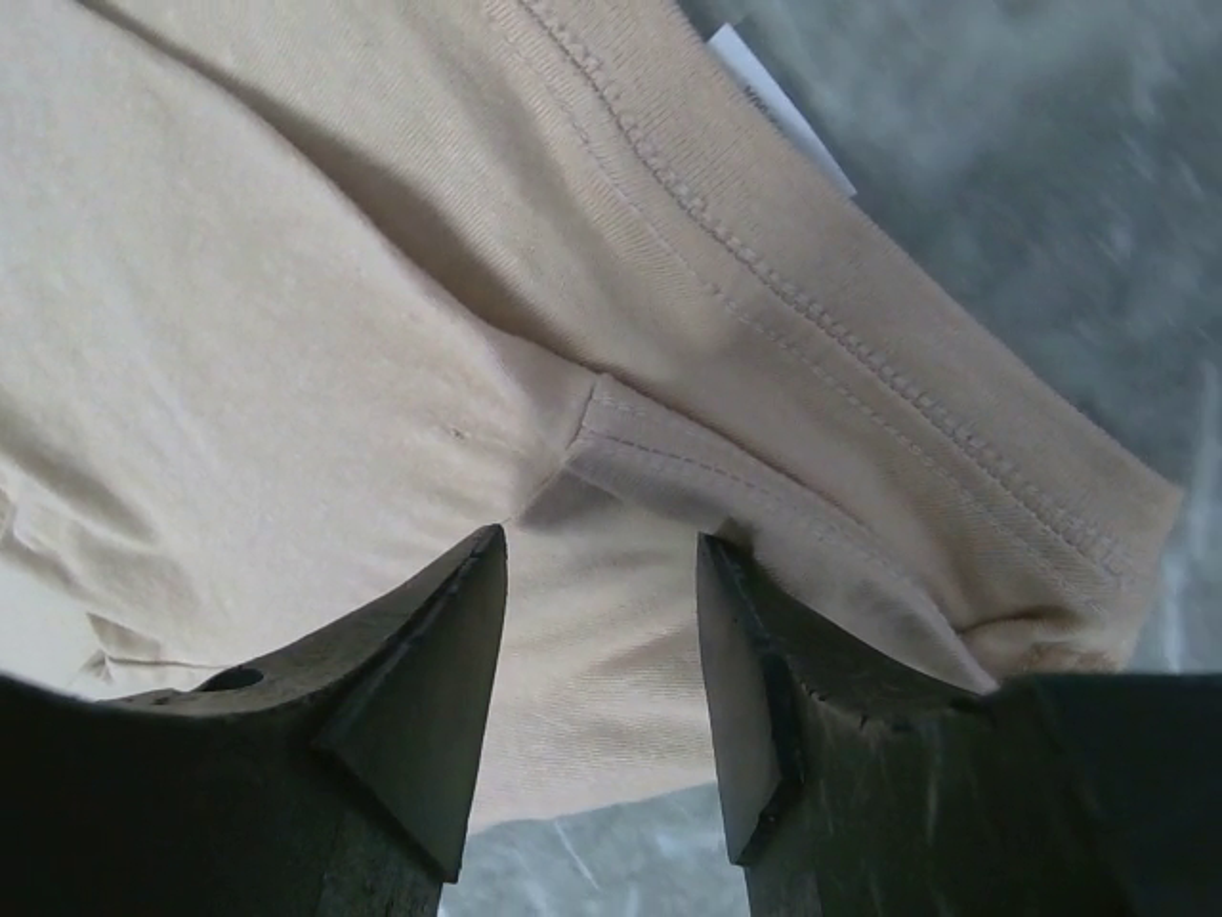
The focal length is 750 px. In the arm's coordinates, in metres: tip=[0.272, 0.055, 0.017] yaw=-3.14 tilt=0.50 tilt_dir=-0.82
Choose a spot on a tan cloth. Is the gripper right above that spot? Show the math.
Tan cloth: at (375, 277)
Spot straight below the gripper: (604, 540)
Offset right in the image ≈ -0.047 m
Offset up in the image ≈ 0.049 m
Image right, in the arm's axes = (cos(yaw), sin(yaw)) = (cos(-3.14), sin(-3.14)) = (-1.000, -0.002)
Image up, in the arm's axes = (-sin(yaw), cos(yaw)) = (0.002, -1.000)
Move = offset right × image right + offset up × image up = -0.047 × (-1.000, -0.002) + 0.049 × (0.002, -1.000) = (0.047, -0.049) m
Target = tip + move = (0.272, 0.055) + (0.047, -0.049) = (0.319, 0.006) m
Length of the move = √(0.047² + (-0.049)²) = 0.068 m
Lined up (within 0.02 m)? 0.068 ≥ 0.02, so no
